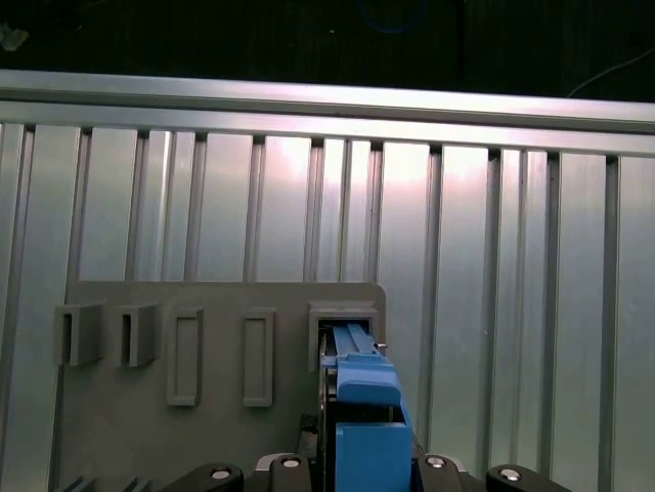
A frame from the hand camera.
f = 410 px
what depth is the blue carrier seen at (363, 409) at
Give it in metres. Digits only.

0.110

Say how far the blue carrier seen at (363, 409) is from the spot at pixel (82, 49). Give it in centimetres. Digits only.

135.6

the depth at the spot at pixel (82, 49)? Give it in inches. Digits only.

43.7

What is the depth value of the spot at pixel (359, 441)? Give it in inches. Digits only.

4.1

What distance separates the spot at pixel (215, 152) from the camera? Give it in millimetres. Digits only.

271

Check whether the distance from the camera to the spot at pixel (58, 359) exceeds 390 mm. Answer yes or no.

No

